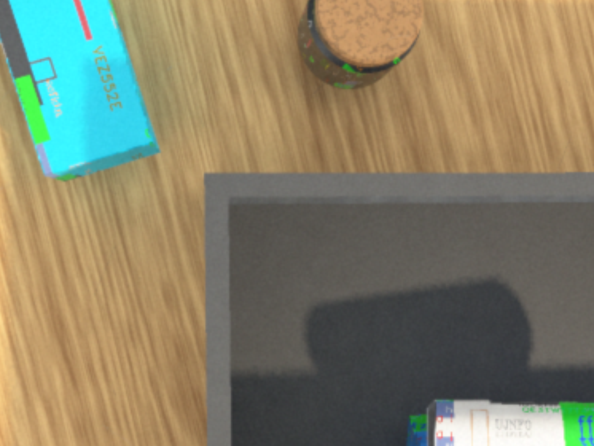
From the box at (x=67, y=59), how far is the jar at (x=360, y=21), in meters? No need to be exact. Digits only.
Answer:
0.18
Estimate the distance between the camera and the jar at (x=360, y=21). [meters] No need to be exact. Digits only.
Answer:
0.58
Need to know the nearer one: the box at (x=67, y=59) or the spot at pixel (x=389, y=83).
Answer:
box at (x=67, y=59)
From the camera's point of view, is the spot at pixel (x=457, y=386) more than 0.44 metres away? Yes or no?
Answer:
Yes.
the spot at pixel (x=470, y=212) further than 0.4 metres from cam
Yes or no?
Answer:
Yes.
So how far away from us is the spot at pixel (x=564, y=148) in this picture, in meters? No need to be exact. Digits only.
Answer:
0.69
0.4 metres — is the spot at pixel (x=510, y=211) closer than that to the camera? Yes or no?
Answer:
No.
